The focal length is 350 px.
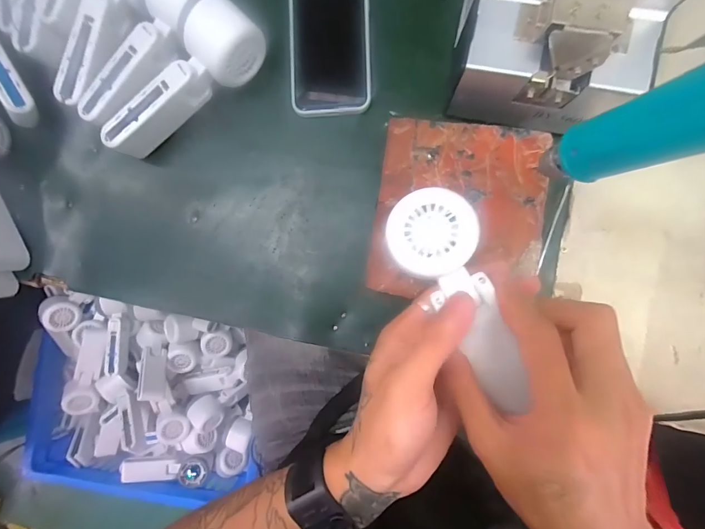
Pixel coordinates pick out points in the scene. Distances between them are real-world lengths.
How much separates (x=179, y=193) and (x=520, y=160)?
30.8 cm

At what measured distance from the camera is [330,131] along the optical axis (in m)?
0.323

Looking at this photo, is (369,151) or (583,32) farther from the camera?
(369,151)

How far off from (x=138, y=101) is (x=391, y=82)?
226 mm

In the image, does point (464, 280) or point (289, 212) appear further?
point (289, 212)

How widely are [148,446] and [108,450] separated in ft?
0.283

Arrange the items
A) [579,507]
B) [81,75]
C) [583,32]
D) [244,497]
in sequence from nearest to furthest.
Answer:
[579,507] → [583,32] → [244,497] → [81,75]

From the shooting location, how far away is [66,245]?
1.093ft

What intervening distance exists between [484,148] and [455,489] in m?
0.283

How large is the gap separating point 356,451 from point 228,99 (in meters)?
0.315

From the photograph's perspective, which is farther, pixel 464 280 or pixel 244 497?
pixel 244 497

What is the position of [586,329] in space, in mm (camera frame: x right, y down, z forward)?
(122, 34, 186)

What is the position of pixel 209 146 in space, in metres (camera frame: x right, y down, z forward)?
(-0.139, -0.115, 0.332)

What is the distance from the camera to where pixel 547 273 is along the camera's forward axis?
0.310 metres

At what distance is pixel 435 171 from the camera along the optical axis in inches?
11.13

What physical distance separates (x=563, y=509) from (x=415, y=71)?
33.3 centimetres

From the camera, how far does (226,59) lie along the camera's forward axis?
11.58 inches

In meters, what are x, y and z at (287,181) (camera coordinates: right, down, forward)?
(-0.063, -0.080, 0.330)

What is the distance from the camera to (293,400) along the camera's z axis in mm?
458

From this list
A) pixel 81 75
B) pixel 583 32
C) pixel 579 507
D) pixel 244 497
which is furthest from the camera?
pixel 81 75

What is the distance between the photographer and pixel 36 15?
294 millimetres

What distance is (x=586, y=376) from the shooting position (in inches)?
7.13

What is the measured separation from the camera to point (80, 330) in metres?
0.608
